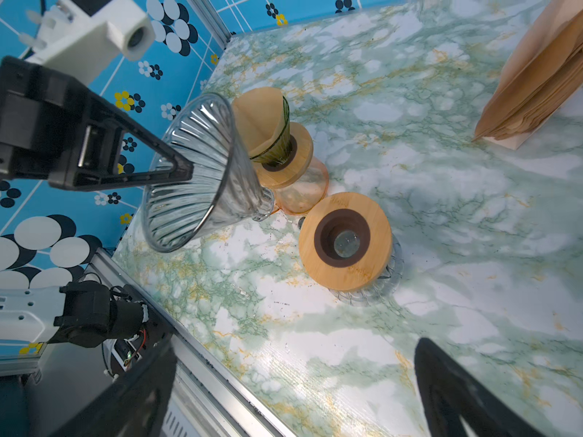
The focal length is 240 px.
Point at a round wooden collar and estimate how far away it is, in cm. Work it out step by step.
Position in the image: (345, 211)
Edge pixels: (332, 288), (360, 194)
Apparent size = √((360 - 332)² + (288 - 194)²) = 98 px
True size ≈ 9.7 cm
Distance = focal length × true size / apparent size = 240 × 9.7 / 98 = 23.8 cm
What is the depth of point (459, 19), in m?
0.41
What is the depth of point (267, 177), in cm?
34.5
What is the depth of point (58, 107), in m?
0.15
